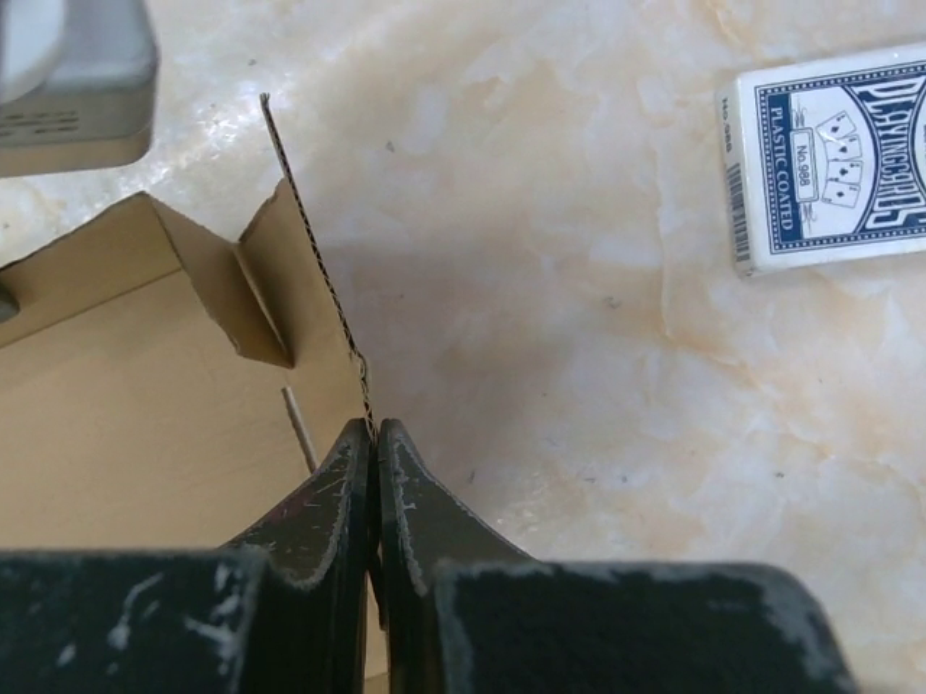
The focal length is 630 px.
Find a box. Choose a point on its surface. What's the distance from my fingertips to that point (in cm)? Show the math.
Where the fingertips would meet: pixel (377, 437), depth ≈ 14.9 cm
Box: pixel (864, 136), depth ≈ 19.9 cm
Ahead = object depth − fingertip depth = 19.9 − 14.9 = 5.0 cm
Right of the fingertips ≈ 15.5 cm
Down from the fingertips ≈ -8.9 cm
Total distance = √(ahead² + right² + down²) = √(5.0² + 15.5² + (-8.9)²) = 18.6 cm
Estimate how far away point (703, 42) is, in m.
0.221
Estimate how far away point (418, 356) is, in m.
0.241
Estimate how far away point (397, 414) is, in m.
0.244
